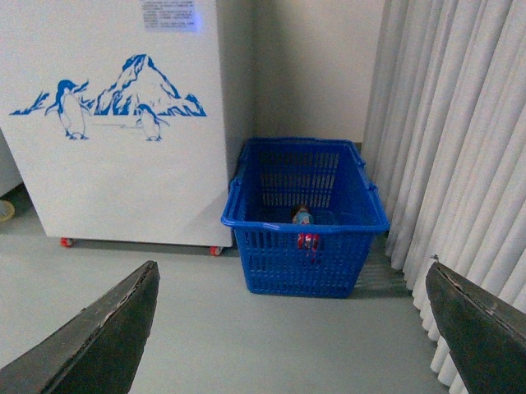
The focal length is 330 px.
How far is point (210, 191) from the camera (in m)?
0.783
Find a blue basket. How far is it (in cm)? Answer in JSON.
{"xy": [283, 172], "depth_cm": 104.2}
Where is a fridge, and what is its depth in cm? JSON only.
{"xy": [126, 100], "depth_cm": 67.2}
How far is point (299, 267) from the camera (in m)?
0.767
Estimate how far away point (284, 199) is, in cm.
108.9
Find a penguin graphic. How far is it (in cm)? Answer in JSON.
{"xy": [70, 108], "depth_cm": 68.4}
